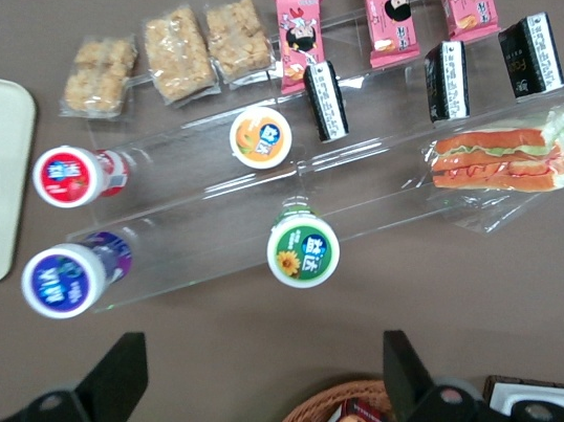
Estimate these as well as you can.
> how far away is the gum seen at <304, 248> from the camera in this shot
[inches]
roughly 12.0 inches
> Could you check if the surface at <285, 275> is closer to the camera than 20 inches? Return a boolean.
true
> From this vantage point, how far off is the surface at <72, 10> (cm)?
roughly 50.7 centimetres
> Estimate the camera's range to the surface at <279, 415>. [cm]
roughly 57.1 centimetres
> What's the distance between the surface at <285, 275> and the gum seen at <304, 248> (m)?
roughly 0.026 metres
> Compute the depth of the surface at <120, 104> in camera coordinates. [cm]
roughly 47.5 centimetres
